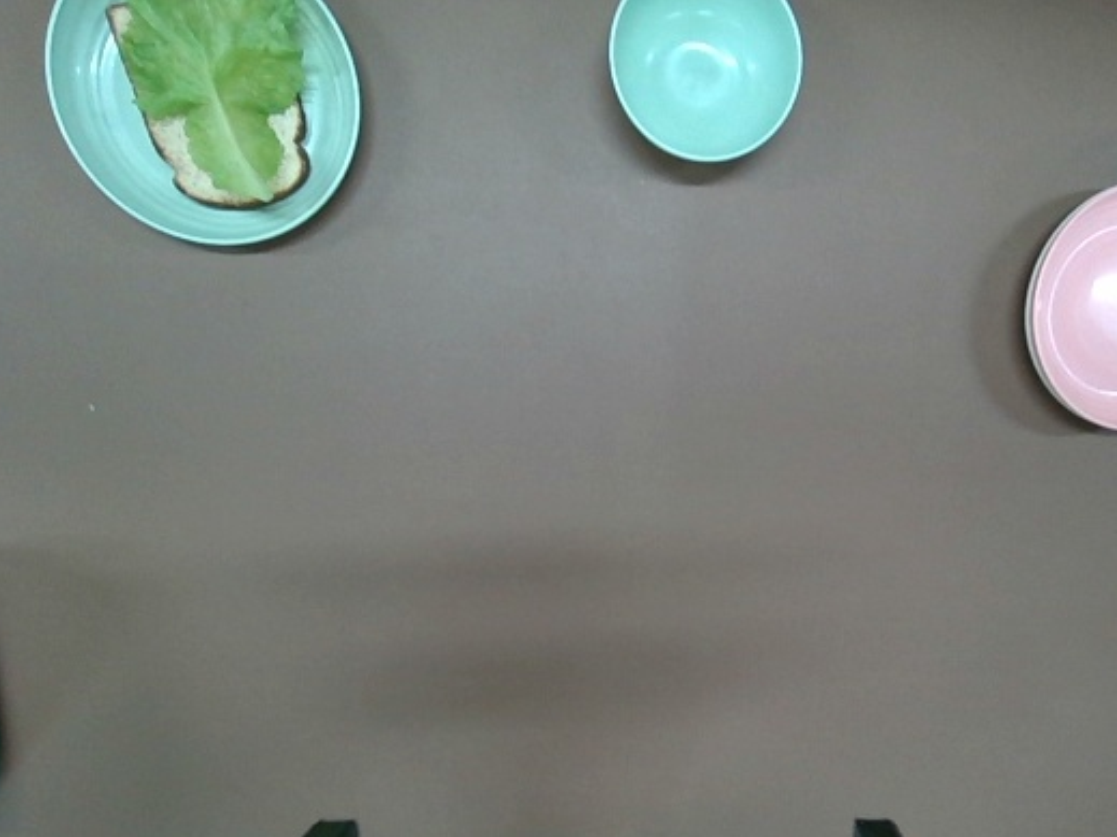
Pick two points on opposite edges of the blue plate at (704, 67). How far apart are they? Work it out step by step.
Actual span ≈ 13.2 cm
Edge pixels: (614, 79), (799, 79)
Span in pixels = 799 − 614 = 185 px
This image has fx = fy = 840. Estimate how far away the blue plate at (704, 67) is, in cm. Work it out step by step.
Distance = focal length × actual span / span in pixels = 840 × 13.2 / 185 = 59.9 cm
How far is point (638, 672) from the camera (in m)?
0.71
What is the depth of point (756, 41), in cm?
60.1
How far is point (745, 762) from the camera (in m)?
0.74
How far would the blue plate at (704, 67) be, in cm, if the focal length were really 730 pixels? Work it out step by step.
Distance = focal length × actual span / span in pixels = 730 × 13.2 / 185 = 52.1 cm
